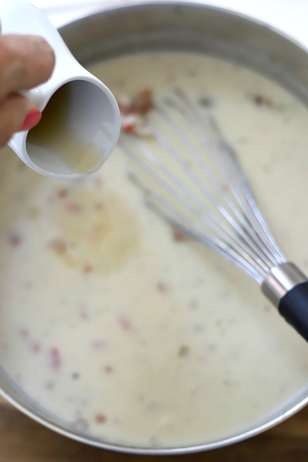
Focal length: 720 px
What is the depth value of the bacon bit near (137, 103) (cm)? 44.7
